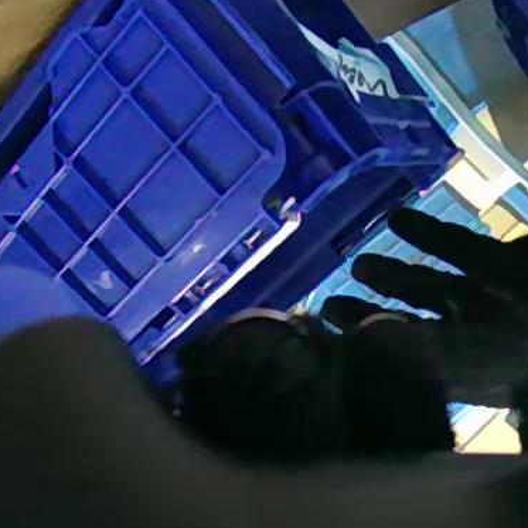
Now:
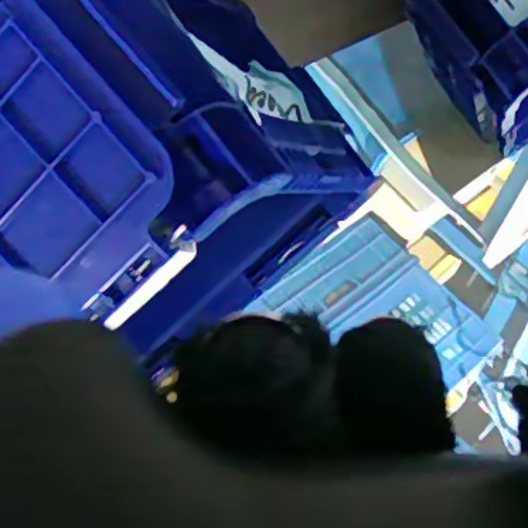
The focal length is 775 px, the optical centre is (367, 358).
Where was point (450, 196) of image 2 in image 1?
[521, 164]
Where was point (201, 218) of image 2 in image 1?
[308, 191]
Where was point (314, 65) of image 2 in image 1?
[390, 39]
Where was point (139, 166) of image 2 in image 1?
[255, 143]
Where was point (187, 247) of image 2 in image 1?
[293, 217]
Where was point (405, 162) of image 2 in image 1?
[477, 131]
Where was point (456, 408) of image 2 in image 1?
hidden
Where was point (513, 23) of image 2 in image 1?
out of view
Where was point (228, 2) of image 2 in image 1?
out of view
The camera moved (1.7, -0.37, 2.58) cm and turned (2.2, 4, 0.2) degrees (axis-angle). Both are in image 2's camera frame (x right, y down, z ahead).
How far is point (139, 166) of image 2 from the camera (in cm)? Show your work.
In image 1: (255, 143)
Lens distortion: small
Without the rotation = (255, 143) rotated by (-2.2, -4, -0.2) degrees = (200, 173)
Disparity in x = 200 - 139 = 61 px
Pixels from centre = 200 - 367 = -167 px
Depth = (focal length * move right - pixels from centre * move ahead) / disparity = (775 * 1.7 - (-167) * 2.58) / 61 = (1317.5 - (-430.86)) / 61 = 1748.36 / 61 = 28.7 cm
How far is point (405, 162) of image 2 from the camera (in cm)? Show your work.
In image 1: (477, 131)
Lens distortion: small
Without the rotation = (477, 131) rotated by (-2.2, -4, -0.2) degrees = (421, 164)
Disparity in x = 421 - 405 = 16 px
Pixels from centre = 421 - 367 = 54 px
Depth = (focal length * move right - pixels from centre * move ahead) / disparity = (775 * 1.7 - 54 * 2.58) / 16 = (1317.5 - 139.32) / 16 = 1178.18 / 16 = 73.6 cm
